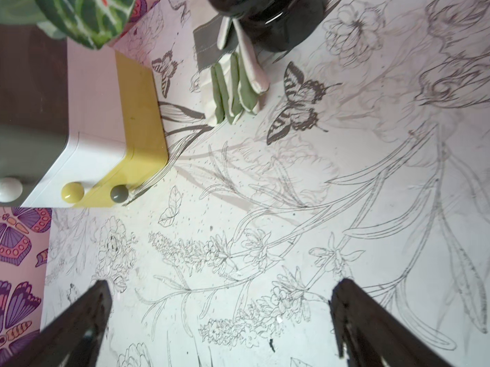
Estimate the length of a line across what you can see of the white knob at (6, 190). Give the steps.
True span ≈ 2.8 cm
Endpoints: (6, 177), (6, 202)
Span in the image = 202 - 177 = 25 px
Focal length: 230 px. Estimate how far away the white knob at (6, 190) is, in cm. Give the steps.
Distance from the camera = focal length * true span / span in the image = 230 * 2.8 / 25 = 25.8 cm
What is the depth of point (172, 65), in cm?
41.0
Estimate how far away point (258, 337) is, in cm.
24.6
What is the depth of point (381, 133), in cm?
20.3
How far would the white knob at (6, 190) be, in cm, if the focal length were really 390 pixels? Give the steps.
Distance from the camera = focal length * true span / span in the image = 390 * 2.8 / 25 = 43.7 cm
